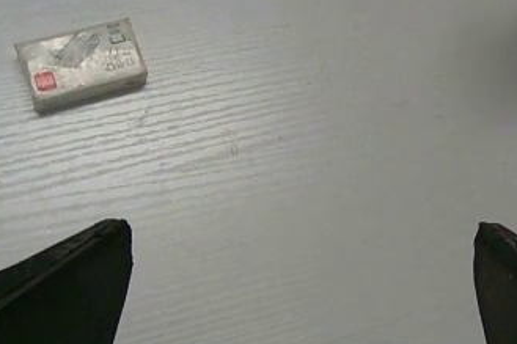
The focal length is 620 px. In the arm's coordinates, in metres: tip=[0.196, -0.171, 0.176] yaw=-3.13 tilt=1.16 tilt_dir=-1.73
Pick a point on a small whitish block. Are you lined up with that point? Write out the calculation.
Small whitish block: pixel (87, 65)
Spot straight below the gripper: (190, 277)
Offset right in the image ≈ -0.057 m
Offset up in the image ≈ 0.096 m
Image right, in the arm's axes = (cos(yaw), sin(yaw)) = (cos(-3.13), sin(-3.13)) = (-1.000, -0.012)
Image up, in the arm's axes = (-sin(yaw), cos(yaw)) = (0.012, -1.000)
Move = offset right * image right + offset up * image up = -0.057 * (-1.000, -0.012) + 0.096 * (0.012, -1.000) = (0.058, -0.095) m
New position = tip + move = (0.196, -0.171) + (0.058, -0.095) = (0.254, -0.266) m
Distance to move = sqrt(0.058^2 + (-0.095)^2) = 0.111 m
Lined up (within 0.02 m)? 0.111 >= 0.02, so no
